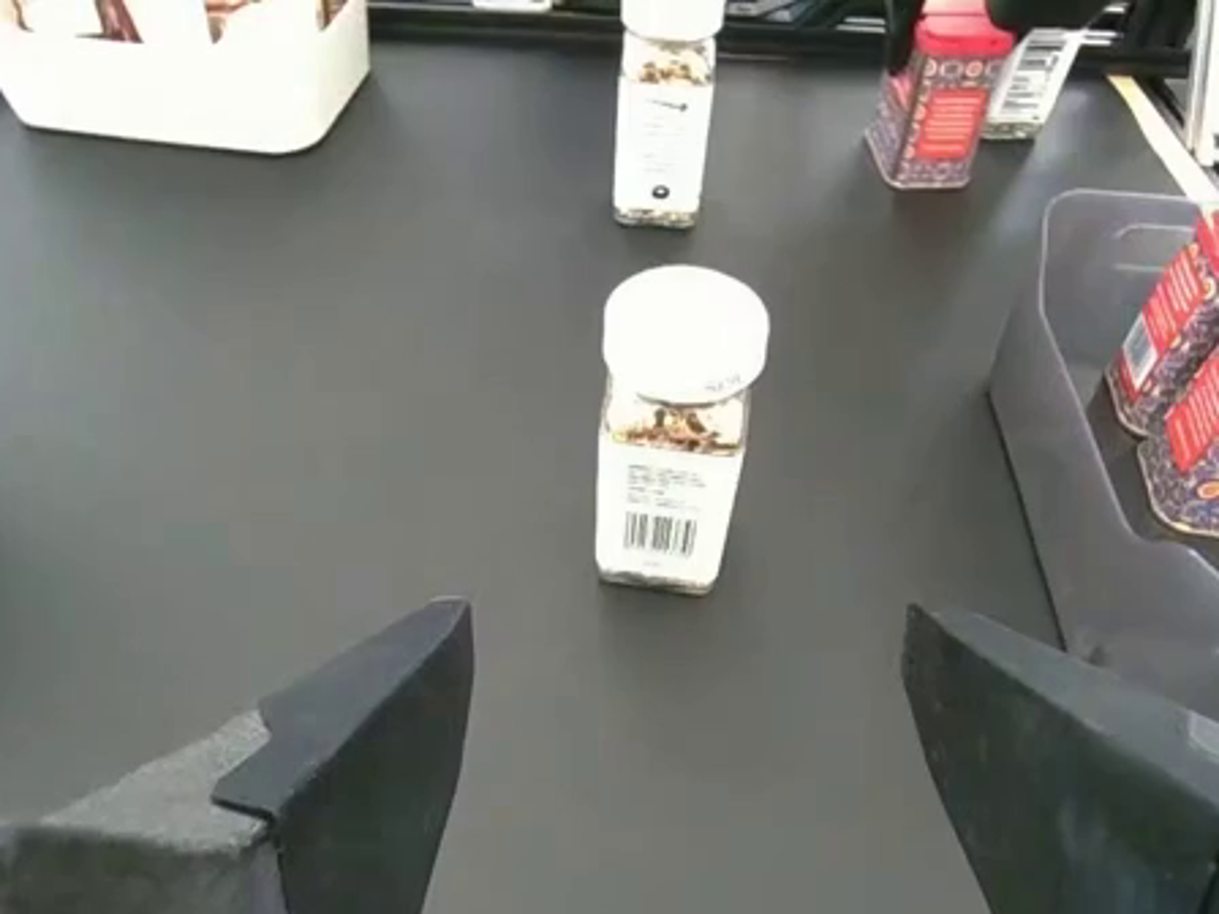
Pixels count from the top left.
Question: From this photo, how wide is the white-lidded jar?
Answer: 42mm

